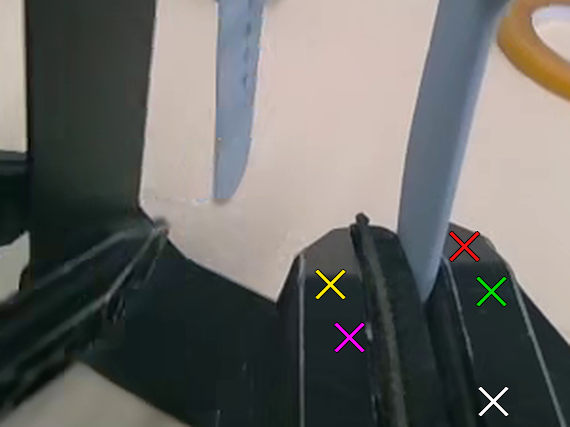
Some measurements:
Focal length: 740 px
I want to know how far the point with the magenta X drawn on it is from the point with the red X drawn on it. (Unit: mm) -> 18 millimeters.
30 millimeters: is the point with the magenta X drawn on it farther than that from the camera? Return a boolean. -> True
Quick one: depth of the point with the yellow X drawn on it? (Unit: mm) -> 72 millimeters.
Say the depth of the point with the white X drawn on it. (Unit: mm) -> 62 millimeters.
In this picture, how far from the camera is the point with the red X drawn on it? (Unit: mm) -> 77 millimeters.
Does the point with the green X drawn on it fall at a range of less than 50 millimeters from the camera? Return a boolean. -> False
